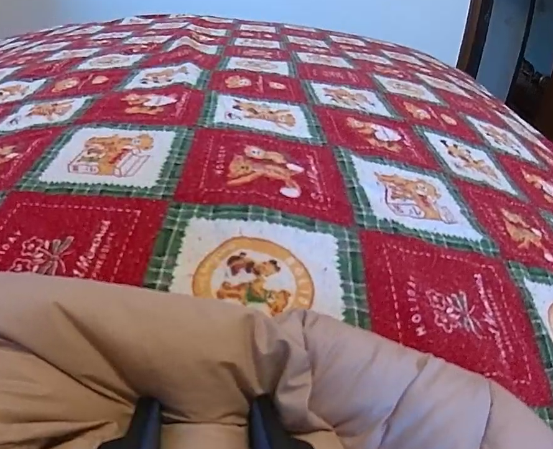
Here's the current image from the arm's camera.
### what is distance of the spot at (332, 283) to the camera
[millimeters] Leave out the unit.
156

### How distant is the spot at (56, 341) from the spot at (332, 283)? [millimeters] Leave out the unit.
107

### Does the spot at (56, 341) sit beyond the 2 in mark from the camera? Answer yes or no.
Yes.

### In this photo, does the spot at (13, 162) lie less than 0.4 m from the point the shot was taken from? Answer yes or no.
Yes.

